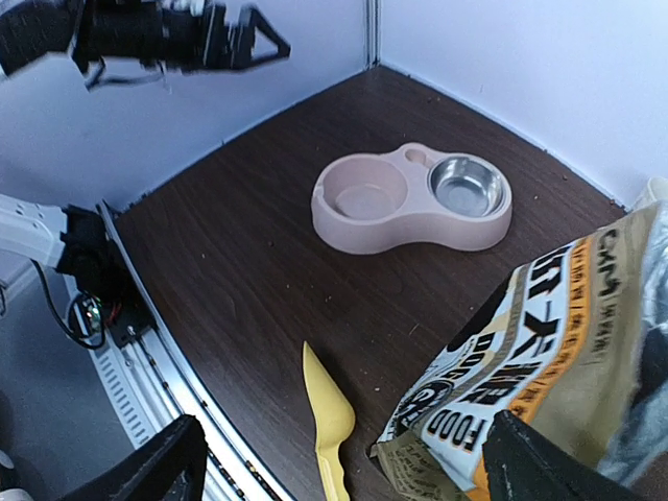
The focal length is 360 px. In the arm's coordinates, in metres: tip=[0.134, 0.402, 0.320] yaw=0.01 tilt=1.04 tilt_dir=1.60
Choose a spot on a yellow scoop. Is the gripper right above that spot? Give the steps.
Yellow scoop: pixel (332, 411)
Where the gripper would land: (358, 461)
Offset right in the image ~ -0.024 m
Offset up in the image ~ 0.052 m
Image right, in the arm's axes = (cos(yaw), sin(yaw)) = (cos(0.01), sin(0.01)) = (1.000, 0.010)
Image up, in the arm's axes = (-sin(yaw), cos(yaw)) = (-0.010, 1.000)
Move = offset right * image right + offset up * image up = -0.024 * (1.000, 0.010) + 0.052 * (-0.010, 1.000) = (-0.025, 0.052) m
Target = tip + move = (0.134, 0.402) + (-0.025, 0.052) = (0.109, 0.454) m
Length of the move = sqrt((-0.025)**2 + 0.052**2) = 0.058 m
Lined up (within 0.02 m)? 0.058 >= 0.02, so no
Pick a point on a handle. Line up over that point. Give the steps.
Handle: pixel (330, 467)
Where the gripper would land: (358, 461)
Offset right in the image ~ -0.028 m
Offset up in the image ~ -0.006 m
Image right, in the arm's axes = (cos(yaw), sin(yaw)) = (cos(0.01), sin(0.01)) = (1.000, 0.010)
Image up, in the arm's axes = (-sin(yaw), cos(yaw)) = (-0.010, 1.000)
Move = offset right * image right + offset up * image up = -0.028 * (1.000, 0.010) + (-0.006) * (-0.010, 1.000) = (-0.028, -0.006) m
Target = tip + move = (0.134, 0.402) + (-0.028, -0.006) = (0.106, 0.396) m
Length of the move = sqrt((-0.028)**2 + (-0.006)**2) = 0.029 m
Lined up before the move (within 0.02 m)? 0.029 >= 0.02, so no
